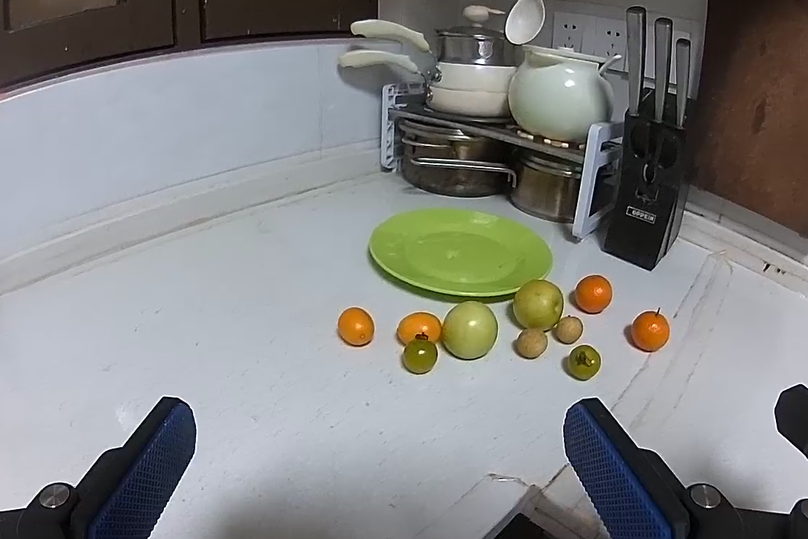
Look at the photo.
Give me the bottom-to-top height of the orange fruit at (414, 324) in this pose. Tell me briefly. The orange fruit at (414, 324) stands 0.028 m high.
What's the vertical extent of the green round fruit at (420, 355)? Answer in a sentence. In this pose, the height of the green round fruit at (420, 355) is 0.024 m.
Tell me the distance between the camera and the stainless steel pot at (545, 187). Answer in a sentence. Judging by eye, the stainless steel pot at (545, 187) is 0.638 m from the camera.
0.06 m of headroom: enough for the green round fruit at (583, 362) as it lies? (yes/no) yes
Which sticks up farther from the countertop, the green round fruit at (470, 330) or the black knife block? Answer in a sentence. Of the green round fruit at (470, 330) and the black knife block, the black knife block is taller.
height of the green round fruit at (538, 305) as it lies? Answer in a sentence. In this pose, the height of the green round fruit at (538, 305) is 0.046 m.
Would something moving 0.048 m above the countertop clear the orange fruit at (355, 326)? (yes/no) yes
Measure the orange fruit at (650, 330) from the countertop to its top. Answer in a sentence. As it sits, the orange fruit at (650, 330) is 0.032 m tall.
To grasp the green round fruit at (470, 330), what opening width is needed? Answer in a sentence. The green round fruit at (470, 330) is approximately 0.049 m in width.
